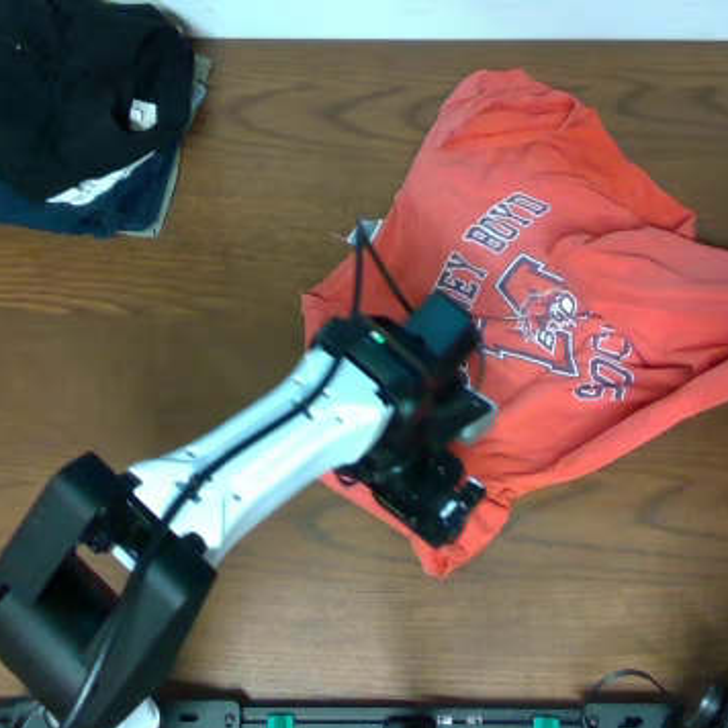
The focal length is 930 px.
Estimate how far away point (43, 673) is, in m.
0.452
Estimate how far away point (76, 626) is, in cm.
45.7
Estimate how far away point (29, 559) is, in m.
0.451
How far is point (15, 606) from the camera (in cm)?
45.9
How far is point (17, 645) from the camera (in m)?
0.456
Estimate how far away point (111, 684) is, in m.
0.438
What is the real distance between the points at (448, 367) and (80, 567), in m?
0.314
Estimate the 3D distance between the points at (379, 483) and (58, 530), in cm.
33.1
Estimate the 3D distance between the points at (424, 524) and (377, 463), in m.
0.077
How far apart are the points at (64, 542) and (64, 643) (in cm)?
5.1
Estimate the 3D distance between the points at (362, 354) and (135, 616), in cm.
22.8
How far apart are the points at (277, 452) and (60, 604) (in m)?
0.134
